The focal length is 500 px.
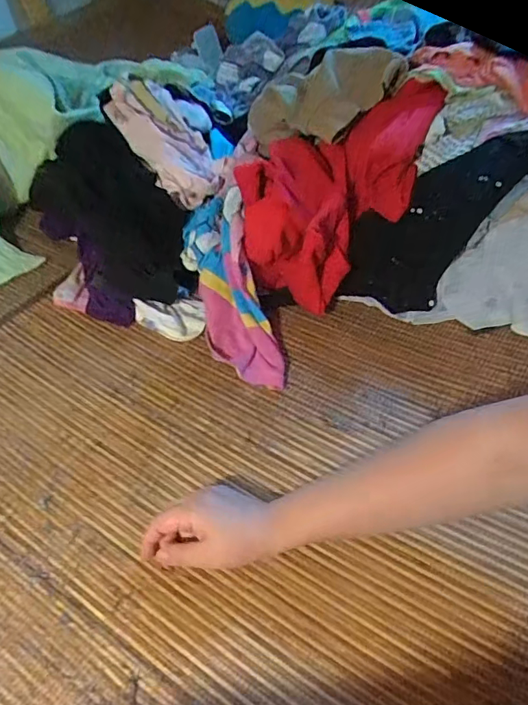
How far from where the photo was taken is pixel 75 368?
0.62 metres

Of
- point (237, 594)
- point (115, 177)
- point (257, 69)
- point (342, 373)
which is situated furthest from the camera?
point (257, 69)

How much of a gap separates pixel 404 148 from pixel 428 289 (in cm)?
17.9

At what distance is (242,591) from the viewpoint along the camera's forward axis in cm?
44.9

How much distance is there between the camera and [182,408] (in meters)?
0.58

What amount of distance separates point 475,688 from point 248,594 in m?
0.19

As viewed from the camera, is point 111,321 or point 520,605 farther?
point 111,321

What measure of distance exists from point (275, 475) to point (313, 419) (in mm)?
79

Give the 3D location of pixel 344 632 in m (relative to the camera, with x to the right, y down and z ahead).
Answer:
(0.068, 0.234, 0.422)

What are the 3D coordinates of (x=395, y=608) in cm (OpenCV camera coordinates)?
(11.2, 21.8, 43.0)

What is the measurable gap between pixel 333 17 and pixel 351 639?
100.9 cm

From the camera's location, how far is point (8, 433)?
21.89 inches

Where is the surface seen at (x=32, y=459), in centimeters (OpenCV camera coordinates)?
(-24.7, 11.5, 53.9)

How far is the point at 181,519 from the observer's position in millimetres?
445

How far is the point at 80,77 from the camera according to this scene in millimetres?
1074

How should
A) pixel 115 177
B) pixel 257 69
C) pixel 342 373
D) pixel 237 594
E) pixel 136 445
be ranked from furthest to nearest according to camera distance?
pixel 257 69, pixel 115 177, pixel 342 373, pixel 136 445, pixel 237 594

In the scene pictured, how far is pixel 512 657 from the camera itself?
1.292 ft

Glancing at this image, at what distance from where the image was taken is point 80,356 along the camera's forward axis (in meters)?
0.63

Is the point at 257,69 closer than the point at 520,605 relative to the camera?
No

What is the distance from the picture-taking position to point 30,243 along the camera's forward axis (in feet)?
2.61

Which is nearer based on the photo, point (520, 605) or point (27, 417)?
point (520, 605)

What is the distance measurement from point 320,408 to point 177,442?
16.3 centimetres

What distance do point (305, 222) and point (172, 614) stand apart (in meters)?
0.43
